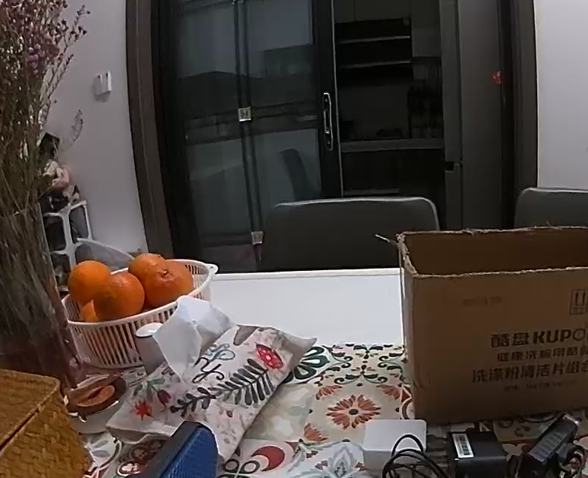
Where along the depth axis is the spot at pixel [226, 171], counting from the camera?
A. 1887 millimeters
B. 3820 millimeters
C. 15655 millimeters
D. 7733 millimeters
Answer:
A.
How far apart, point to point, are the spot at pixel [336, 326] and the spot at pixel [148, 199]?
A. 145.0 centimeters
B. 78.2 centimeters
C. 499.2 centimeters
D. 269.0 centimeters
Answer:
A.
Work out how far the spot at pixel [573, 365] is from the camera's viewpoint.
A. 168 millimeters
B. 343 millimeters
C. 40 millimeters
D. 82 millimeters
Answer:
B.
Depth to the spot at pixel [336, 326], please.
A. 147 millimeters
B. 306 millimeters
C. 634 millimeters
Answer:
C.
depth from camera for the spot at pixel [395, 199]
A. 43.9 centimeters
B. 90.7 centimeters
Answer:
B.
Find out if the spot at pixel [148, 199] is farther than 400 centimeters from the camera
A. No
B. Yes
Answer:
A.
